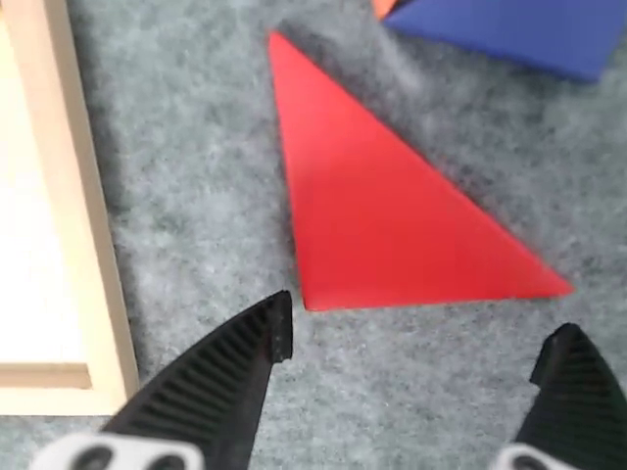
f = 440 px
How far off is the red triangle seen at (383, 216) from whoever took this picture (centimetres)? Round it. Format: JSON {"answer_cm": 11}
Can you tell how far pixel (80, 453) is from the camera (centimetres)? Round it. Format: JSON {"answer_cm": 7}
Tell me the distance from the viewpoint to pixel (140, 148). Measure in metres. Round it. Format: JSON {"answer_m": 0.11}
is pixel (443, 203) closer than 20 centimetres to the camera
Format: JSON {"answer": true}
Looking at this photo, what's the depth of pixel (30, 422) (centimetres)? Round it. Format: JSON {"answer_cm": 15}
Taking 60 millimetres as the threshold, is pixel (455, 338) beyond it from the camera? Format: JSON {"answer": true}
